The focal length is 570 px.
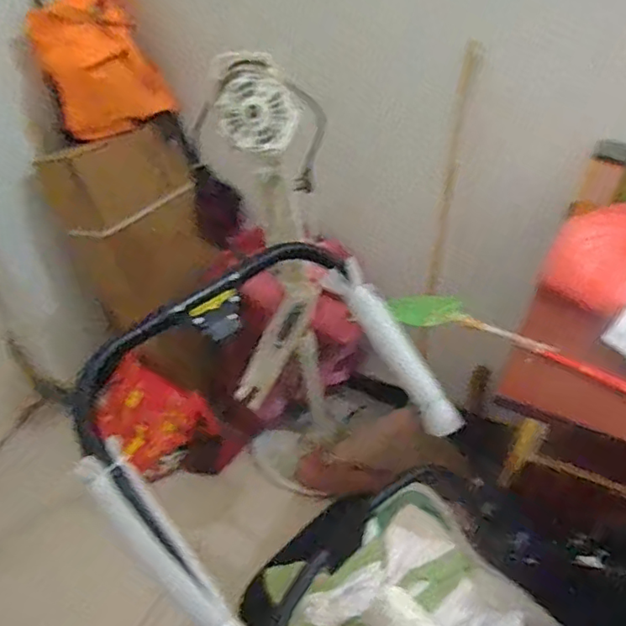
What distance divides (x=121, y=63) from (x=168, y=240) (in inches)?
16.05

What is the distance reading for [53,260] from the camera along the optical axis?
4.530 ft

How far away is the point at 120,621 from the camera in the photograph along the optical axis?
1543 millimetres

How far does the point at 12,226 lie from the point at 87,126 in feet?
0.896

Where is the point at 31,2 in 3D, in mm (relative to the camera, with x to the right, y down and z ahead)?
(-591, -654, 1299)

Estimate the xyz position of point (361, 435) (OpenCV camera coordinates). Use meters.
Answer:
(0.123, 0.307, 1.411)

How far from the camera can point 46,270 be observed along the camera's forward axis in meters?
1.396

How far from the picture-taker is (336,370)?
1.502m

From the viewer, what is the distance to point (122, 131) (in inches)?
51.02

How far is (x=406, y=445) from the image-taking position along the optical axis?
1356 mm

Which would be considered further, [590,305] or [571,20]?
[571,20]

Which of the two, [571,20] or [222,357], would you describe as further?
[222,357]

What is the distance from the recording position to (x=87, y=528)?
4.855 ft

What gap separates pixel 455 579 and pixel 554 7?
96.7 cm

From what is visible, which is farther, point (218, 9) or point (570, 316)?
point (218, 9)

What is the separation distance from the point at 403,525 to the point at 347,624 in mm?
191

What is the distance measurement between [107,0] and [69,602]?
56.75 inches

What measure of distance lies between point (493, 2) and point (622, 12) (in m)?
0.214

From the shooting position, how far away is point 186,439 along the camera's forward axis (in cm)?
139.7

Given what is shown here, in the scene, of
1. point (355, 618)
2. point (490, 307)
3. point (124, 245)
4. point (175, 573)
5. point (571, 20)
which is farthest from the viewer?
point (124, 245)

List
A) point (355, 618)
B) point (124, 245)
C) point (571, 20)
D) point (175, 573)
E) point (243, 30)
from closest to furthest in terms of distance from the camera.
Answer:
point (175, 573) < point (355, 618) < point (571, 20) < point (124, 245) < point (243, 30)

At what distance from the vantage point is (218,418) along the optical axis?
1.440 meters

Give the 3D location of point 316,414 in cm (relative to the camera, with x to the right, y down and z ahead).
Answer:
(1.1, 27.3, 152.3)
